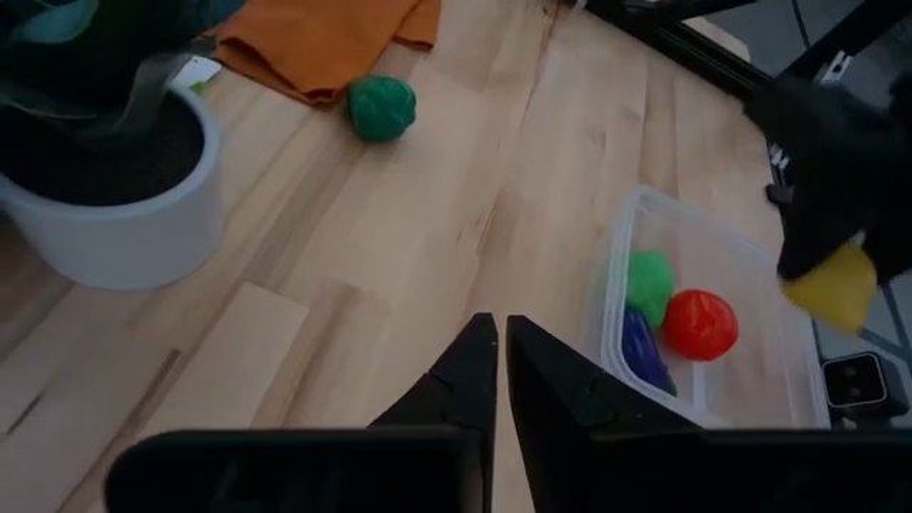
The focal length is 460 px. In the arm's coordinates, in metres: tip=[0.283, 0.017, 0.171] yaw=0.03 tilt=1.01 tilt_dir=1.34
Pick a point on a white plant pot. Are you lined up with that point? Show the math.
White plant pot: at (116, 214)
Where the gripper would land if it went straight down: (356, 475)
Error right in the picture ~ -0.128 m
Error up in the picture ~ 0.081 m
Picture right, in the arm's axes = (cos(yaw), sin(yaw)) = (cos(0.03), sin(0.03)) = (1.000, 0.030)
Picture up, in the arm's axes = (-sin(yaw), cos(yaw)) = (-0.030, 1.000)
Move = error right * picture right + error up * picture up = -0.128 * (1.000, 0.030) + 0.081 * (-0.030, 1.000) = (-0.130, 0.077) m
Goal = tip + move = (0.283, 0.017) + (-0.130, 0.077) = (0.153, 0.094) m
Length of the move = sqrt((-0.130)**2 + 0.077**2) = 0.151 m
Lined up (within 0.02 m)? 0.151 >= 0.02, so no
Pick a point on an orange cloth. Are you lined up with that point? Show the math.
Orange cloth: at (321, 42)
Where the gripper would land if it went straight down: (356, 475)
Error right in the picture ~ -0.076 m
Error up in the picture ~ 0.322 m
Picture right, in the arm's axes = (cos(yaw), sin(yaw)) = (cos(0.03), sin(0.03)) = (1.000, 0.030)
Picture up, in the arm's axes = (-sin(yaw), cos(yaw)) = (-0.030, 1.000)
Move = error right * picture right + error up * picture up = -0.076 * (1.000, 0.030) + 0.322 * (-0.030, 1.000) = (-0.086, 0.320) m
Goal = tip + move = (0.283, 0.017) + (-0.086, 0.320) = (0.197, 0.337) m
Length of the move = sqrt((-0.086)**2 + 0.320**2) = 0.331 m
Lined up (within 0.02 m)? 0.331 >= 0.02, so no
